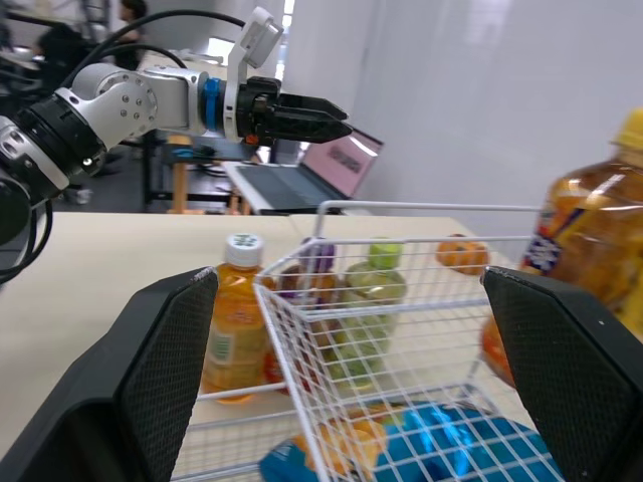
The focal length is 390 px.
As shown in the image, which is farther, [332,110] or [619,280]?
[332,110]

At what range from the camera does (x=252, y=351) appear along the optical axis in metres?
0.339

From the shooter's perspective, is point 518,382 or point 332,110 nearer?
point 518,382

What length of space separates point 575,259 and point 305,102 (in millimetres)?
284

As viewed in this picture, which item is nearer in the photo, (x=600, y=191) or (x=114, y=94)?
(x=600, y=191)

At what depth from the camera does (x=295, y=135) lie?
381 mm

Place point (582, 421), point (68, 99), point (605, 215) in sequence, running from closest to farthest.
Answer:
point (582, 421) < point (605, 215) < point (68, 99)

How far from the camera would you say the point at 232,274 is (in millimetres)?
314

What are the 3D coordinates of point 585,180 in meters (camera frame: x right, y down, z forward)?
(0.132, -0.032, 0.195)

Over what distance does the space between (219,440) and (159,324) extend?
0.316 metres

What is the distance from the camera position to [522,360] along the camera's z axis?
0.278ft

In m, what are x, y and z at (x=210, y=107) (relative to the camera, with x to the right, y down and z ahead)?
(-0.106, -0.128, 0.372)

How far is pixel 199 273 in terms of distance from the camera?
0.301 feet

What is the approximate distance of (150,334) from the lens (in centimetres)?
6.5

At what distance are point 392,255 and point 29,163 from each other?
29.4 centimetres

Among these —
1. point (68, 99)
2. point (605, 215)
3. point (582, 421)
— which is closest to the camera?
point (582, 421)

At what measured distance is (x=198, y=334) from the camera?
0.087 m

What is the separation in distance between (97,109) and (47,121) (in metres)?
0.037

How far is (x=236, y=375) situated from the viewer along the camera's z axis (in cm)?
34.9

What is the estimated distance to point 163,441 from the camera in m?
0.068

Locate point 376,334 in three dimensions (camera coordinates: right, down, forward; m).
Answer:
(0.052, 0.089, 0.381)

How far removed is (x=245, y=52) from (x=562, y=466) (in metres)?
0.372

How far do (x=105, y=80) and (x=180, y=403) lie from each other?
1.080ft
